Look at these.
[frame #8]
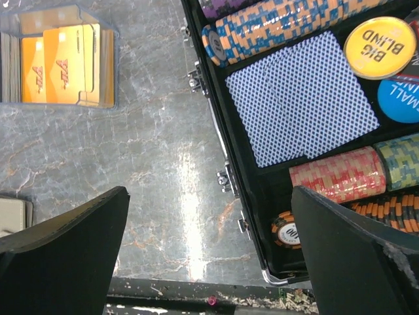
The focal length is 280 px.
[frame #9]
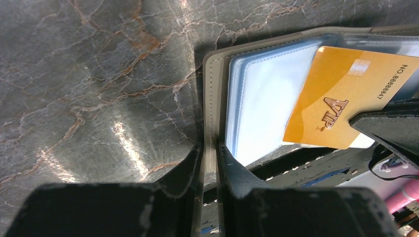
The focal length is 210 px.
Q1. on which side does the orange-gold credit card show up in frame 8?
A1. left

